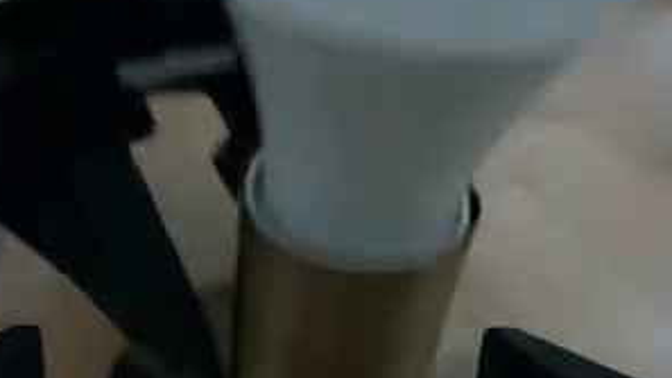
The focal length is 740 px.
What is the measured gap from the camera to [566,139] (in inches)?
12.61

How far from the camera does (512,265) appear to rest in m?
0.248

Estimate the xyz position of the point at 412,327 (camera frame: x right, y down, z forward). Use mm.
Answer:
(13, 24, 131)

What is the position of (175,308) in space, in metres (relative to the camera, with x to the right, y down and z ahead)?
(-0.033, 0.024, 0.146)

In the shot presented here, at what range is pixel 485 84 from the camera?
9.6 centimetres

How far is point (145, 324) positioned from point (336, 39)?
0.080m

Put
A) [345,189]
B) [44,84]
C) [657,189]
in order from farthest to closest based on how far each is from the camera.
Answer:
[657,189] > [44,84] > [345,189]

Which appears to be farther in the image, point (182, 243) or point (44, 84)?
point (182, 243)

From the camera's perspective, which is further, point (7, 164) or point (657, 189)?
point (657, 189)

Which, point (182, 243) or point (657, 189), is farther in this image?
point (657, 189)

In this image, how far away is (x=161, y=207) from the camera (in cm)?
25.1

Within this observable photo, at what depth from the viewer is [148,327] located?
5.71 inches

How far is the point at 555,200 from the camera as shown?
0.283 metres

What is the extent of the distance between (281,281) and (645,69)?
1.017ft

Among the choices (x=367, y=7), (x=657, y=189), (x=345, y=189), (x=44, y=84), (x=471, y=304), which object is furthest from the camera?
(x=657, y=189)

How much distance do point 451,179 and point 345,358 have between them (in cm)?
3.8

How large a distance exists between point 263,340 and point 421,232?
0.036 metres

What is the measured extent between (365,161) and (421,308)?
1.35 inches

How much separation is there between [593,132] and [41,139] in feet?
0.809

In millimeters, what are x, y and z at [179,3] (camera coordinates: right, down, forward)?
(-38, -45, 178)

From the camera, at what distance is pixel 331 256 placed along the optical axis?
0.119 m

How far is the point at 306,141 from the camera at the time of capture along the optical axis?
108mm

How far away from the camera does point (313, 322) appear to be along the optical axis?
0.125 m
